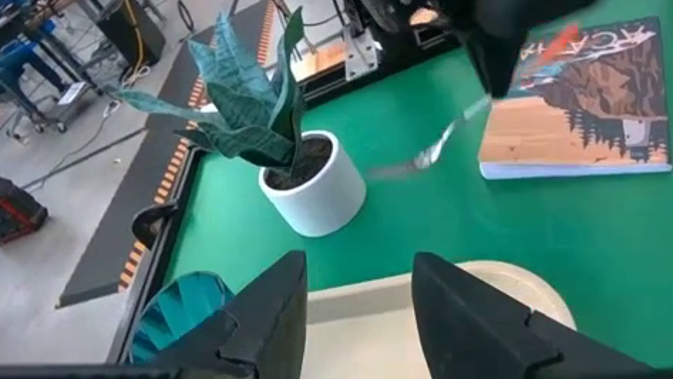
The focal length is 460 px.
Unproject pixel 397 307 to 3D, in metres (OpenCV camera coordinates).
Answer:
(0.058, 0.113, 0.447)

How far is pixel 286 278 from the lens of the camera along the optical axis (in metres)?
0.089

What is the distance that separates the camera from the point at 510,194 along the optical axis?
483 millimetres

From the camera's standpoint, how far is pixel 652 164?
425 mm

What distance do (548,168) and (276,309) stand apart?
45.8cm

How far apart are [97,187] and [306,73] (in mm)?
3581

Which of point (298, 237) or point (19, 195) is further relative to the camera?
point (19, 195)

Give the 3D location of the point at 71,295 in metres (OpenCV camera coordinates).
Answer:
(-1.716, 0.687, 2.903)

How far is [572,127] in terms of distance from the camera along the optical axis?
1.622 ft

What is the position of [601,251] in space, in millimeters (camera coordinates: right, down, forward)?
(225, 53, 399)

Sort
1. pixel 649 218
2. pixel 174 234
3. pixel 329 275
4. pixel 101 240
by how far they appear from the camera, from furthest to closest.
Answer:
pixel 101 240 > pixel 174 234 > pixel 329 275 > pixel 649 218

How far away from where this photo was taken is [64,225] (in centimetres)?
364.1

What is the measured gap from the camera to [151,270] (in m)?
0.662

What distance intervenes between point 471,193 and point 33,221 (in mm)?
4278

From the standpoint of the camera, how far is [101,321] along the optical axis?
257.7 cm

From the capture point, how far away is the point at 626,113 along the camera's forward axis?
0.478 metres

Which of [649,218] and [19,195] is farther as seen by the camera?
[19,195]

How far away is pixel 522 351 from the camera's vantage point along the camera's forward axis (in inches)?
2.47

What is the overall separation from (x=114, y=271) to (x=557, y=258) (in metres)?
2.971

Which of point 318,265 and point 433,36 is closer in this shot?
point 318,265

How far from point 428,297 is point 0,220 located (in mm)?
4656

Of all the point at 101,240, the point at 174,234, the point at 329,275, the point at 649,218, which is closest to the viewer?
the point at 649,218

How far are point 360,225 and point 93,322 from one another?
2.608 m
